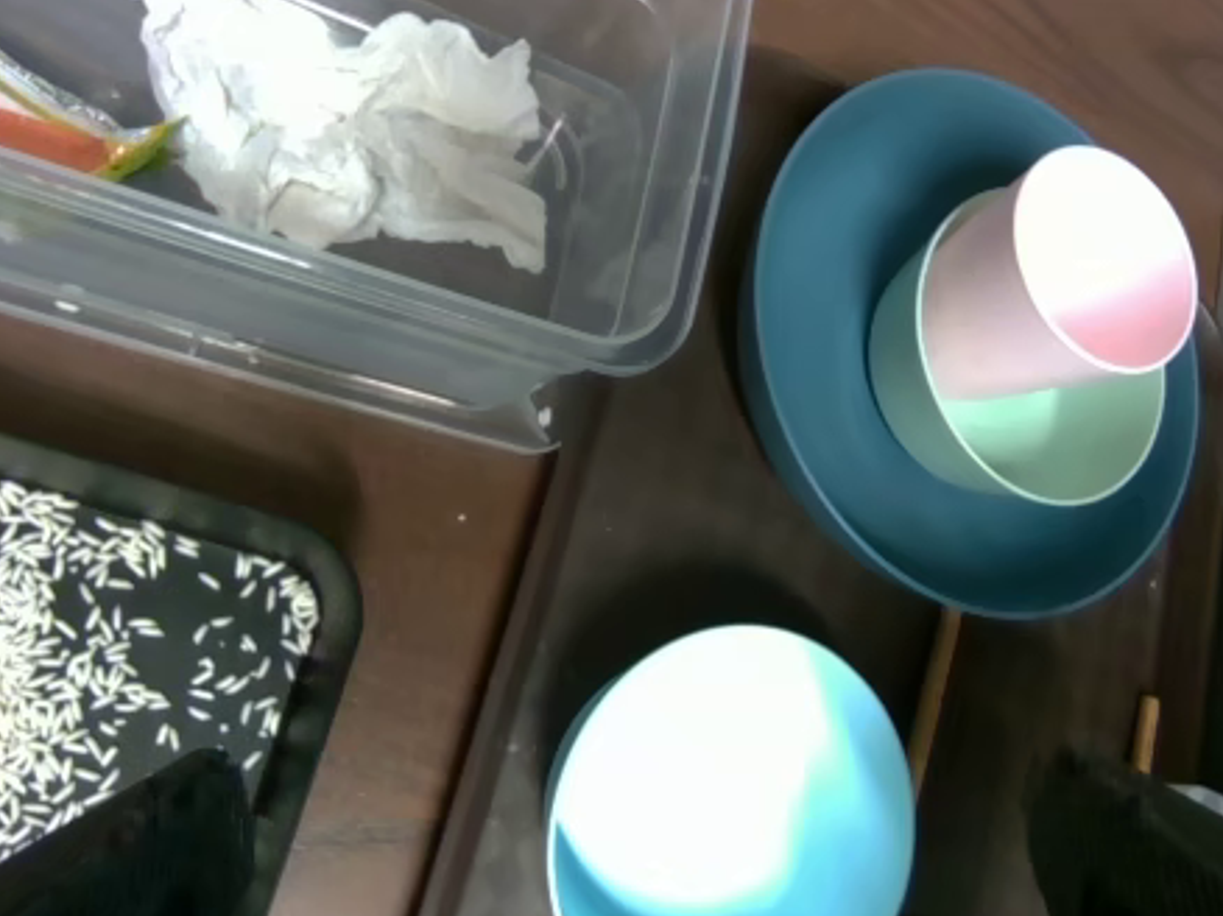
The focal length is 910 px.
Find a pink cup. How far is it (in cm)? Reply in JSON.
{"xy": [1062, 272], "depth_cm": 30.5}
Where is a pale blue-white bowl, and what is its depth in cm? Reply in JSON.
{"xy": [732, 816], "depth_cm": 30.8}
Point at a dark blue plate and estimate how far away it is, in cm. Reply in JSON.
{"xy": [934, 135], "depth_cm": 35.4}
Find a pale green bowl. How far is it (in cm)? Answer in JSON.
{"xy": [1051, 445], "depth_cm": 34.1}
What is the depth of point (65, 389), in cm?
25.9
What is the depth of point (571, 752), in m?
0.271
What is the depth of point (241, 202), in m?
0.254
